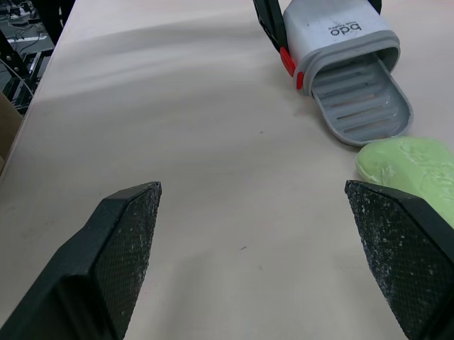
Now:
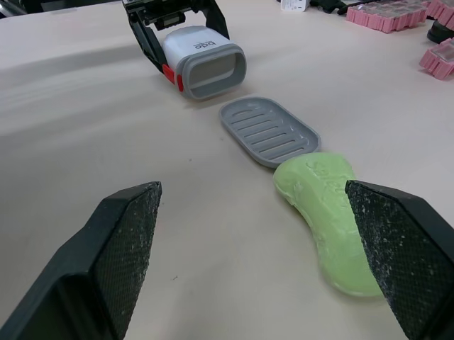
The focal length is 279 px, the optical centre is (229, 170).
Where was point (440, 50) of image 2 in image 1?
out of view
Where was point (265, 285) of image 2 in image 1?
[344, 272]
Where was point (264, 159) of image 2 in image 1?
[346, 138]
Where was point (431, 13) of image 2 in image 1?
out of view
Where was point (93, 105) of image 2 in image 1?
[165, 68]
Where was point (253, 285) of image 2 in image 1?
[330, 269]
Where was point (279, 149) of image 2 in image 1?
[362, 129]
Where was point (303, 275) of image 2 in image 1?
hidden
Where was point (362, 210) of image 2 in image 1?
on the gripper
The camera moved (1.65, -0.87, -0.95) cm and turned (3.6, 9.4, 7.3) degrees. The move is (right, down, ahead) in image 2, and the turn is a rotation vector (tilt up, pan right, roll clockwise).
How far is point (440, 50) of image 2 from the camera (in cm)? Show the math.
In image 1: out of view, so can't triangulate
Depth ≈ 28.7 cm
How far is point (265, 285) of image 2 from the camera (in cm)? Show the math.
In image 1: (344, 272)
Lens distortion: small
Corrected for the turn = (344, 272) rotated by (-3.6, -9.4, -7.3) degrees = (308, 274)
Shift in x = 308 - 265 = 43 px
Pixels from centre = 308 - 229 = 79 px
Depth = (focal length * move right - pixels from centre * move ahead) / shift = (279 * 1.65 - 79 * (-0.95)) / 43 = (460.35 - (-75.05)) / 43 = 535.4 / 43 = 12.5 cm
